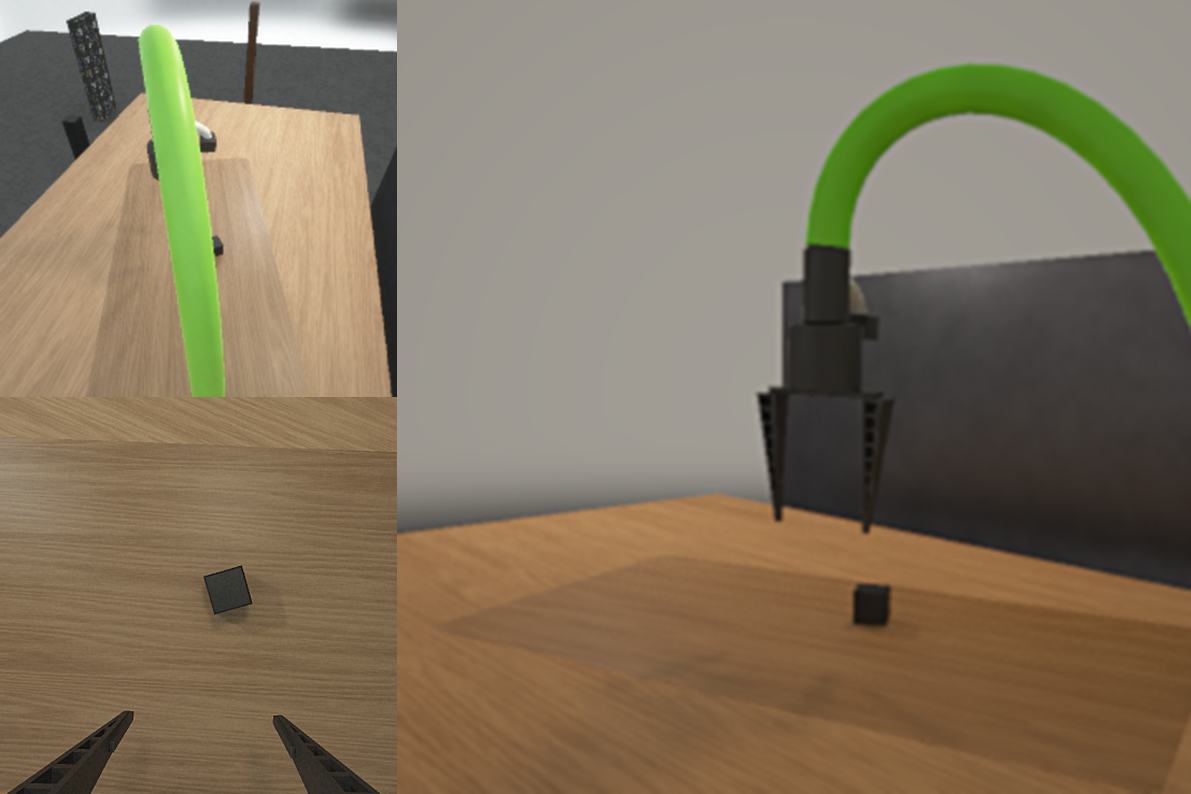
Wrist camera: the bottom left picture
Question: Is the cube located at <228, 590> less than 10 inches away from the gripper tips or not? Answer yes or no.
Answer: Yes.

